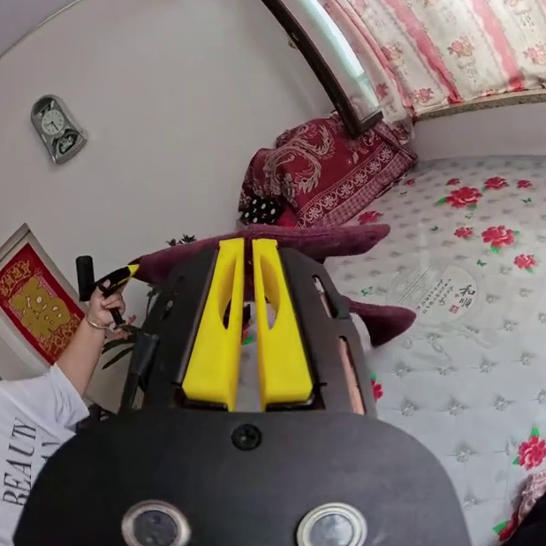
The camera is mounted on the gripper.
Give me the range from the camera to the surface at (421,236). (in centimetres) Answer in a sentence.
Along the camera's viewing axis, the surface at (421,236) is 105.5 cm out.

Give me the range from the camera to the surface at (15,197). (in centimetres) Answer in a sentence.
Along the camera's viewing axis, the surface at (15,197) is 111.0 cm out.

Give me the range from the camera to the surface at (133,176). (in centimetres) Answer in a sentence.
Along the camera's viewing axis, the surface at (133,176) is 143.8 cm out.

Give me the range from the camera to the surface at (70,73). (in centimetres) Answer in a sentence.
Along the camera's viewing axis, the surface at (70,73) is 98.4 cm out.

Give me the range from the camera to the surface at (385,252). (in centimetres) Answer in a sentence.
Along the camera's viewing axis, the surface at (385,252) is 111.3 cm out.

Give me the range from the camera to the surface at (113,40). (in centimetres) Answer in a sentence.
Along the camera's viewing axis, the surface at (113,40) is 102.4 cm out.

